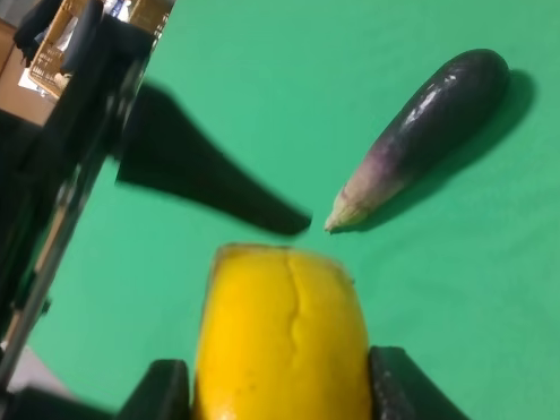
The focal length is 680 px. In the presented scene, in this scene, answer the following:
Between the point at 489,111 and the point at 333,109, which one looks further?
the point at 333,109

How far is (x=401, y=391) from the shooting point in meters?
0.100

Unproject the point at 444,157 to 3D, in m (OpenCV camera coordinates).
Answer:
(0.118, -0.037, 0.497)

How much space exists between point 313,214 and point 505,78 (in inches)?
7.49

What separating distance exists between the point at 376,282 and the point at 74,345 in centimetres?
45.7

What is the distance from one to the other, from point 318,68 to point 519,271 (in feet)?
1.008

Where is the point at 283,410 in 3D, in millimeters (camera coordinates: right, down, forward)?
(0, 29, 99)

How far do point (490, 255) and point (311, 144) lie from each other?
225 mm

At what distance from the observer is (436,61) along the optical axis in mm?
541

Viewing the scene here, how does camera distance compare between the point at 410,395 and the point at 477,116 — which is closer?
the point at 410,395

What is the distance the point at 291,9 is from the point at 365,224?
0.301 metres

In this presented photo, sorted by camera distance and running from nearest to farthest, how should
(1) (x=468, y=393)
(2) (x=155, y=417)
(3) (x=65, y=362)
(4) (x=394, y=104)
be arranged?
1. (2) (x=155, y=417)
2. (1) (x=468, y=393)
3. (4) (x=394, y=104)
4. (3) (x=65, y=362)

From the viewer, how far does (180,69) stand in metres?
0.874

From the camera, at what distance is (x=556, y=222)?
1.375 feet

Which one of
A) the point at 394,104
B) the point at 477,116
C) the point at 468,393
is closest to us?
the point at 468,393

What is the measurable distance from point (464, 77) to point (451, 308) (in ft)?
0.511

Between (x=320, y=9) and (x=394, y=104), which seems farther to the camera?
(x=320, y=9)

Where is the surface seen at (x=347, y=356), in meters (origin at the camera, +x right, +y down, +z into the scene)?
(0.011, 0.023, 0.108)

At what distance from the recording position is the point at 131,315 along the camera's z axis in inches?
29.30

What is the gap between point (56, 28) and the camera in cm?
302.0

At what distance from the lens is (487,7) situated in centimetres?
52.3

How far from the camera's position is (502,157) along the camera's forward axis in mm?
463

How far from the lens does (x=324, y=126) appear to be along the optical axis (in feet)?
2.021
